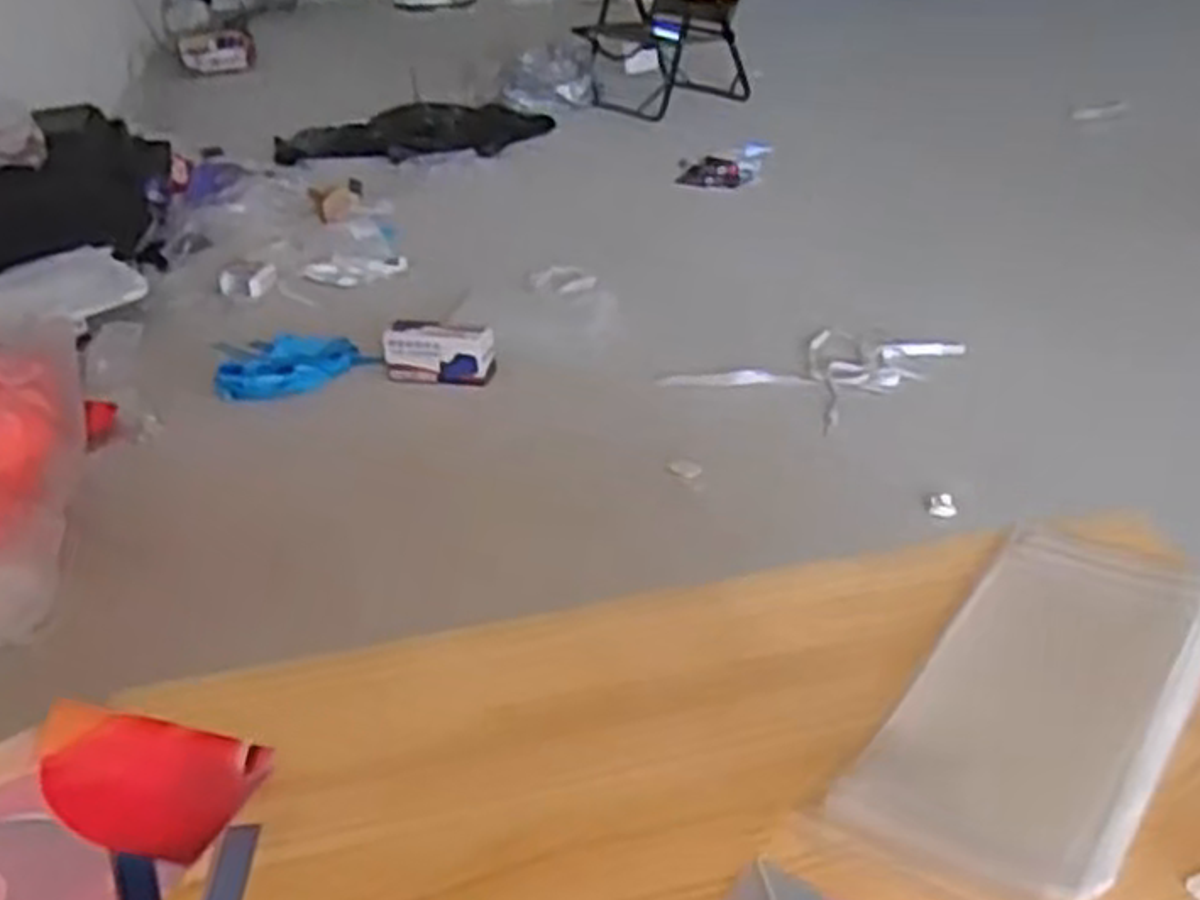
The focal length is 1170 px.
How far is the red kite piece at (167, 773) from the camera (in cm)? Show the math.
Endpoints: (38, 744), (256, 788)
Actual size ≈ 13.8 cm
Apparent size = √((256 − 38)² + (788 − 744)²) = 222 px
Depth = focal length × actual size ÷ apparent size = 1170 × 13.8 ÷ 222 = 72.7 cm
